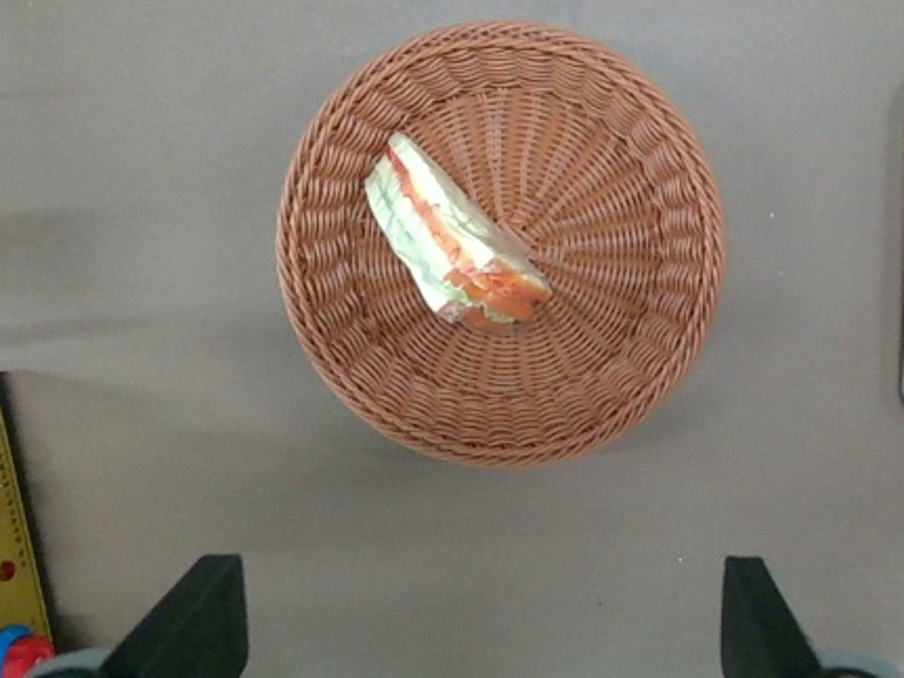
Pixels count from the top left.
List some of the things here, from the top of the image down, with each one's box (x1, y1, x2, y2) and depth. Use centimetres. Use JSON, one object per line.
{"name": "brown wicker basket", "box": [277, 23, 724, 466], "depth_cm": 56.2}
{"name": "wrapped sandwich", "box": [365, 132, 552, 332], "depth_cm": 46.9}

